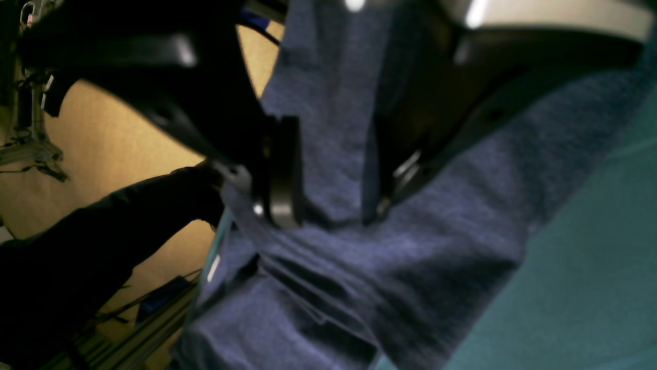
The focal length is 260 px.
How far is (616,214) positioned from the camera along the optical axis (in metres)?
0.135

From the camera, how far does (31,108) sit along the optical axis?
1380mm

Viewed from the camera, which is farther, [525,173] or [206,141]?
[525,173]

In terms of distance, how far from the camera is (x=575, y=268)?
0.148 meters

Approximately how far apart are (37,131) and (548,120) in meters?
2.094

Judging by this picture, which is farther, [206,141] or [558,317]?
[558,317]

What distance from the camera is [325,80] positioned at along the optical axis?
0.159m

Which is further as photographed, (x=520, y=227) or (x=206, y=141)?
(x=520, y=227)

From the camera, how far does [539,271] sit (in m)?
0.155

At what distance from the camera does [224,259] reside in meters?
0.224

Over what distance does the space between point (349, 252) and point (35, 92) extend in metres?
1.976

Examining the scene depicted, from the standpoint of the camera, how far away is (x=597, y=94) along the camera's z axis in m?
0.117

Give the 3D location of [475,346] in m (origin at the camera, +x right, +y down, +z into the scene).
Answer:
(0.097, 0.107, 0.182)

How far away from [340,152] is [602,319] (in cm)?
17.7

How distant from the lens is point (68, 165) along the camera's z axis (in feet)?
4.835

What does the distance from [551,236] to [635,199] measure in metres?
0.042

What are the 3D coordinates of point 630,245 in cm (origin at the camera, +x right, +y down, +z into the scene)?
(15.5, 3.1, 13.6)

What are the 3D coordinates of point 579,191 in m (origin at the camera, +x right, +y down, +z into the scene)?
(0.127, 0.004, 0.138)

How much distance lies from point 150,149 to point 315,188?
1334 millimetres

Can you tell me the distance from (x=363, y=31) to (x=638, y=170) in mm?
152

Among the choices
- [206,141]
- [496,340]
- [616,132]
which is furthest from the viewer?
[496,340]

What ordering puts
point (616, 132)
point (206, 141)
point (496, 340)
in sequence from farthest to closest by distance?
point (496, 340) > point (616, 132) > point (206, 141)

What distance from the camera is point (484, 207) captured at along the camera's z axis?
14.2cm
